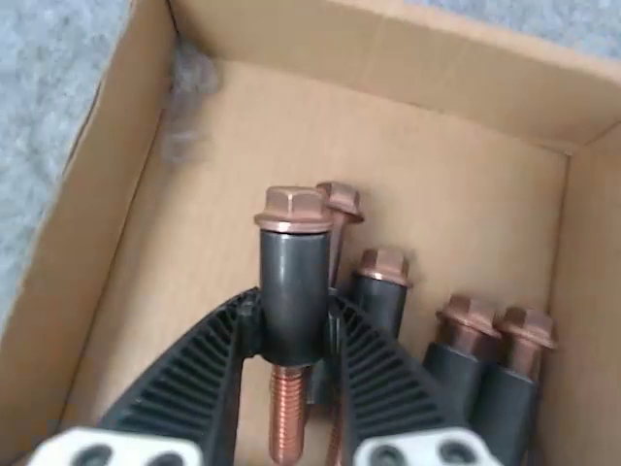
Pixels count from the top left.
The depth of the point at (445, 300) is 17.6 cm.
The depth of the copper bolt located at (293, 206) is 11.5 cm.
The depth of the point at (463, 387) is 15.0 cm.
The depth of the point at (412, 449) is 7.4 cm.
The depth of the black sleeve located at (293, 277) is 11.5 cm.
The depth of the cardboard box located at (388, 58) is 16.6 cm.
